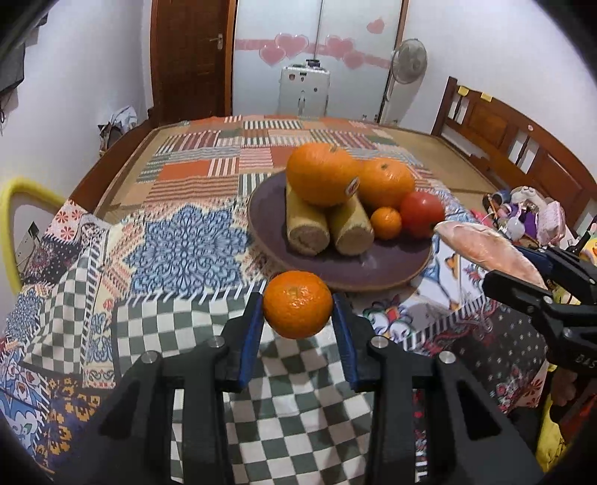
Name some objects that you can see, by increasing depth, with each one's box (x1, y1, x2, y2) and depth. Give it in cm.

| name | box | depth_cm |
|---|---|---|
| beige cylindrical food piece | [286, 182, 330, 256] | 18.6 |
| beige cylindrical food piece | [327, 195, 374, 256] | 18.7 |
| red tomato | [400, 191, 445, 239] | 19.3 |
| brown plate | [248, 172, 431, 291] | 19.9 |
| white suitcase | [278, 64, 330, 118] | 141.5 |

